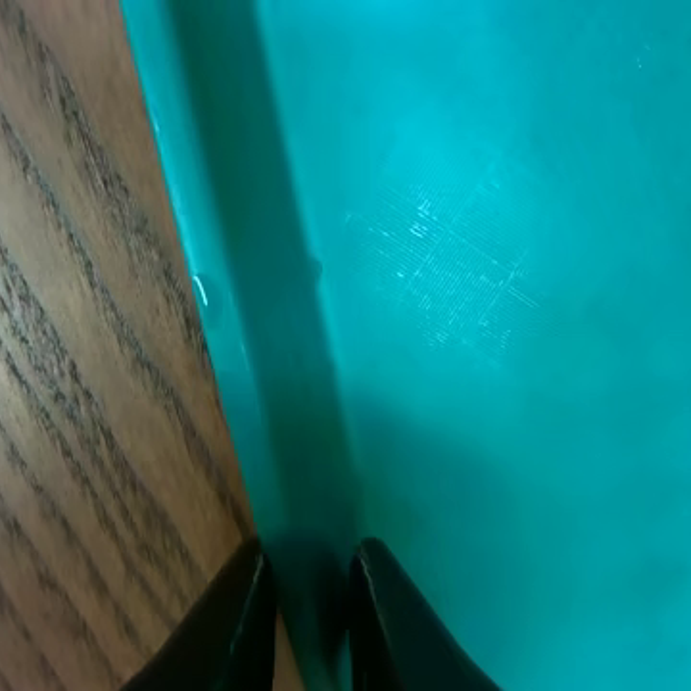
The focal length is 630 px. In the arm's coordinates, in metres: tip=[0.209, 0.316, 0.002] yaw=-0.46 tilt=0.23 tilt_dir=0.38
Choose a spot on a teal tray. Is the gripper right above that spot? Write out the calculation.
Teal tray: pixel (551, 212)
Spot straight below the gripper: (306, 566)
Gap right in the picture: about 0.037 m
Gap up in the picture: about 0.053 m
Picture right, in the arm's axes = (cos(yaw), sin(yaw)) = (cos(-0.46), sin(-0.46)) = (0.896, -0.444)
Picture up, in the arm's axes = (-sin(yaw), cos(yaw)) = (0.444, 0.896)
Move = gap right * picture right + gap up * picture up = 0.037 * (0.896, -0.444) + 0.053 * (0.444, 0.896) = (0.057, 0.031) m
New position = tip + move = (0.209, 0.316) + (0.057, 0.031) = (0.266, 0.347) m
Distance to move = sqrt(0.057^2 + 0.031^2) = 0.065 m
Lined up (within 0.02 m)? 0.065 >= 0.02, so no
